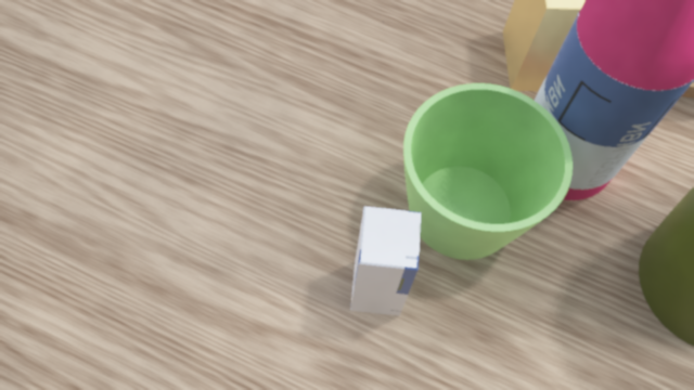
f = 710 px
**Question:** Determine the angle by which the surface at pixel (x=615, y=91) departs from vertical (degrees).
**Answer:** 0 deg.

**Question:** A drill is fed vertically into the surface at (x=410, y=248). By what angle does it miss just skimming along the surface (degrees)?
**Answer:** 90 deg.

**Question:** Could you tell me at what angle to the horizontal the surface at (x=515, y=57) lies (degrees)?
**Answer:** 90 deg.

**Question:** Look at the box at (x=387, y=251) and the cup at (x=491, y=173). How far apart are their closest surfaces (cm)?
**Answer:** 0.8 centimetres.

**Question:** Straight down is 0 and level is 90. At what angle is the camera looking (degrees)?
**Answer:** 26 deg.

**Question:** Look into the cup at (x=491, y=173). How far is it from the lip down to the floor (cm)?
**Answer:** 6.4 centimetres.

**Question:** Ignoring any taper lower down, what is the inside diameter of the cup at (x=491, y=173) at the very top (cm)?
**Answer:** 7.7 centimetres.

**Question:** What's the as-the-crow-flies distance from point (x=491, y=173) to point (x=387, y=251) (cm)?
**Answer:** 12.3 centimetres.

